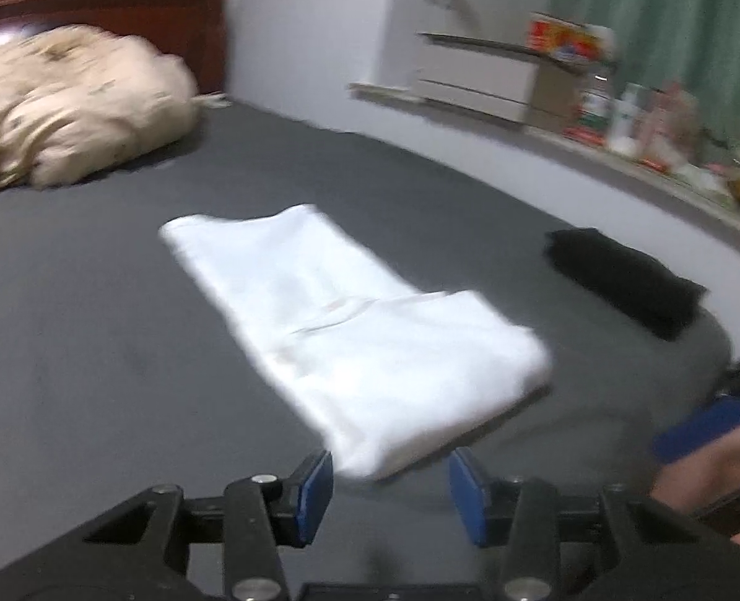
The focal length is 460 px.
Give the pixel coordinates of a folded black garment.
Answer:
[625,280]

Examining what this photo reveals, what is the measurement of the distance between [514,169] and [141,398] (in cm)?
79.1

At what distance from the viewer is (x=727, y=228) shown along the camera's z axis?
1.779ft

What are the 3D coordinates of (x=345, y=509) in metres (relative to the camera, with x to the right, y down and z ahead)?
(-0.013, 0.105, 0.214)

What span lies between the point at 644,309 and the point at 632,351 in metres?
0.089

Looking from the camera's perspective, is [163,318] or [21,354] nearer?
[21,354]

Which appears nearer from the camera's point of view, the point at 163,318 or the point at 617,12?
the point at 163,318

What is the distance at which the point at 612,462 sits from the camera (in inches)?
10.55

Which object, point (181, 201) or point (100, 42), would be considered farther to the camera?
point (100, 42)

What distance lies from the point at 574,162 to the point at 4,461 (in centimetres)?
86.3

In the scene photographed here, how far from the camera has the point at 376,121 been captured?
3.722ft

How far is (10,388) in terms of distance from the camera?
0.776 feet

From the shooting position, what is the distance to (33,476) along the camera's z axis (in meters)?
0.186

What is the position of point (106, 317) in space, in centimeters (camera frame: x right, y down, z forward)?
(-21.4, 0.9, 32.9)

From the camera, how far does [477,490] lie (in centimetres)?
9.8

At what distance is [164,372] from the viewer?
28.4cm

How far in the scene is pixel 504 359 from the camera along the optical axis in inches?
11.90

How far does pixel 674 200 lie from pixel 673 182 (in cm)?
3.5
